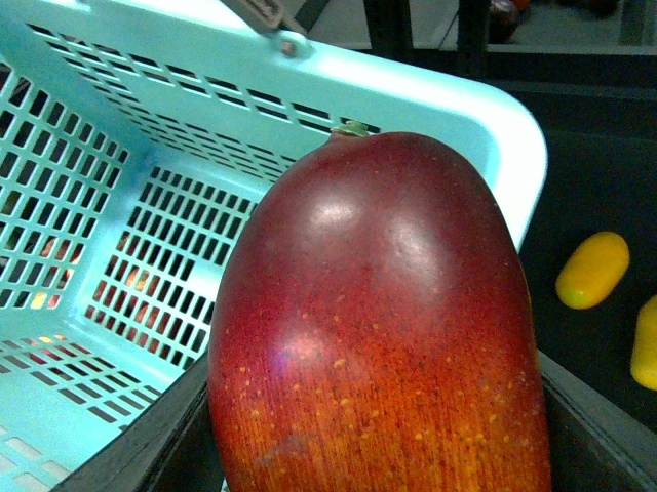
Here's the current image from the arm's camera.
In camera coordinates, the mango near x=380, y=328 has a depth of 0.06m.
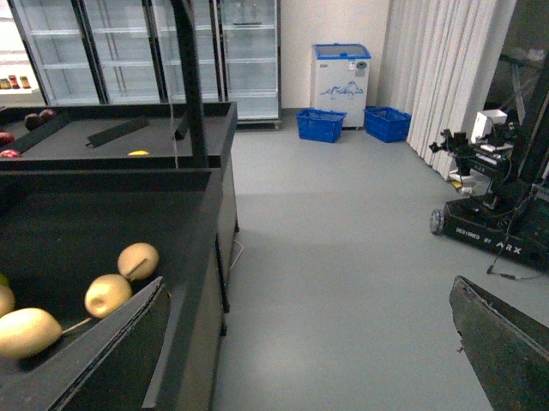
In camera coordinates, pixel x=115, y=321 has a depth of 0.08m.
